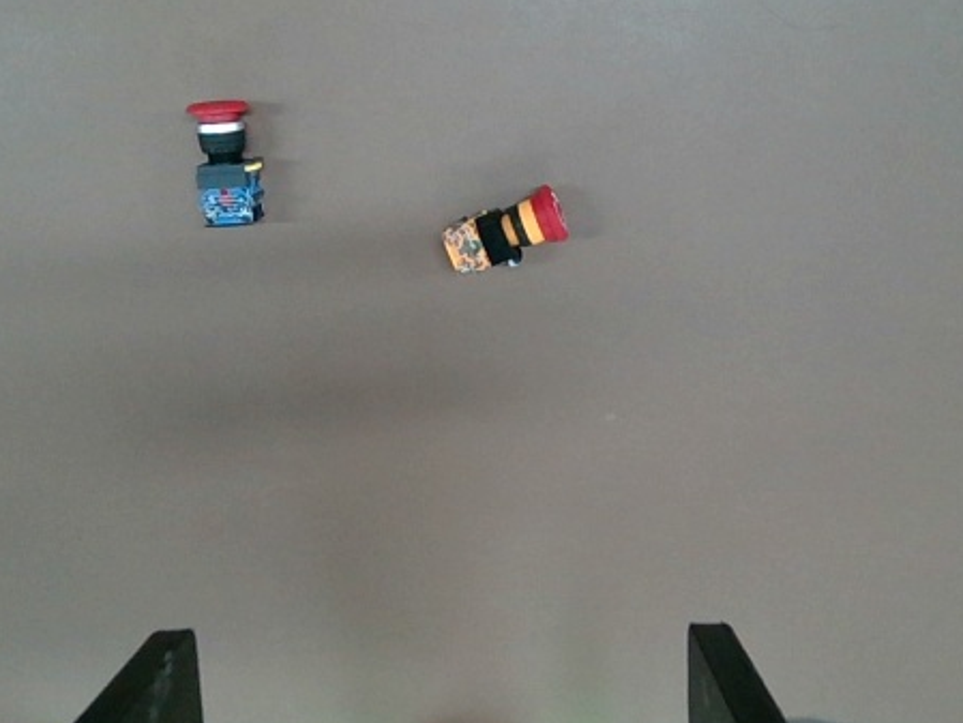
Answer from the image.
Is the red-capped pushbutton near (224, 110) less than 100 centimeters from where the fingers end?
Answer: Yes
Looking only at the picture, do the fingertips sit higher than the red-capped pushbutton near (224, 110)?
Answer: No
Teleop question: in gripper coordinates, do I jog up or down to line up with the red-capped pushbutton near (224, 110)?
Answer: Up
